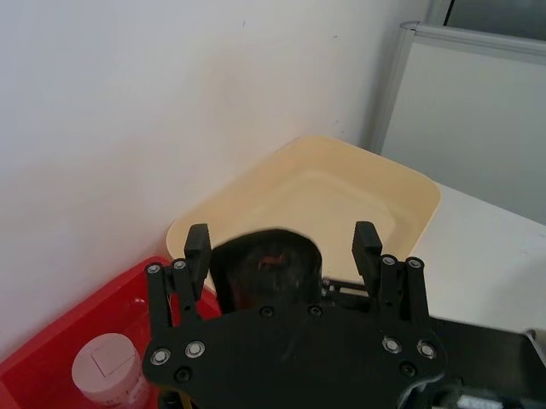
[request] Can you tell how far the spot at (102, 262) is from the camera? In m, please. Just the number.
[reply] 0.35
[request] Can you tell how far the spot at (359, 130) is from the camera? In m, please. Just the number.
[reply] 0.85
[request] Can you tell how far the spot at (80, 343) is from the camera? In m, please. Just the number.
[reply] 0.33
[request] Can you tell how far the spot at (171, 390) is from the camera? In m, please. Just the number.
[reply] 0.09
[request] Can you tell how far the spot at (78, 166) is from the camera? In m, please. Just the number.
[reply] 0.29
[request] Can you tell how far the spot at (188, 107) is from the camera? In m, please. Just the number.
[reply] 0.38
